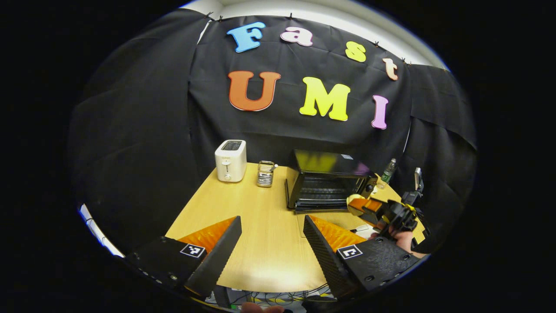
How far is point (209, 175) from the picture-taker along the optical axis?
61.8cm

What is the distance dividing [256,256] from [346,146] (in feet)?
2.955

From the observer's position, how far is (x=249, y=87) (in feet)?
2.316

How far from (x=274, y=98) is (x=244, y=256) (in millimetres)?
853

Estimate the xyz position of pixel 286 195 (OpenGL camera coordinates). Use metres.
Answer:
(0.035, -0.166, -0.557)

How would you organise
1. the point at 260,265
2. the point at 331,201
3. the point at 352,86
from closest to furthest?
the point at 260,265
the point at 331,201
the point at 352,86

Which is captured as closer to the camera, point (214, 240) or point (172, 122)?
point (214, 240)

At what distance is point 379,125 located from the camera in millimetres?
799

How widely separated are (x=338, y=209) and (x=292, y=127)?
1.932 feet

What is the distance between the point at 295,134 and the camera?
2.769 ft

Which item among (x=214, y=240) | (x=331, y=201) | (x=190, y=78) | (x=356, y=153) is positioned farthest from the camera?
(x=356, y=153)

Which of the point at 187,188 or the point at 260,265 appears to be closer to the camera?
the point at 260,265

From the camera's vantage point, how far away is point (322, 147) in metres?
0.884

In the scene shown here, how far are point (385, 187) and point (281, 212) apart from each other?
0.683 meters

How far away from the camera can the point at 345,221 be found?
0.424 m

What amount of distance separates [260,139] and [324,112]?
0.451 m

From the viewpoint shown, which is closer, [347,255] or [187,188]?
[347,255]

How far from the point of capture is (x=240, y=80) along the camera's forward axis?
0.678m

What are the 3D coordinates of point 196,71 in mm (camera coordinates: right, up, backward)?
(-497, 622, -567)

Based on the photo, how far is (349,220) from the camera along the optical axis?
1.401 feet

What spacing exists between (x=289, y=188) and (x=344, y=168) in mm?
220

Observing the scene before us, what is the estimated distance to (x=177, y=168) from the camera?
686 millimetres

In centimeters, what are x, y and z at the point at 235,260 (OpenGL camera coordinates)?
(-11.2, -29.7, -25.9)
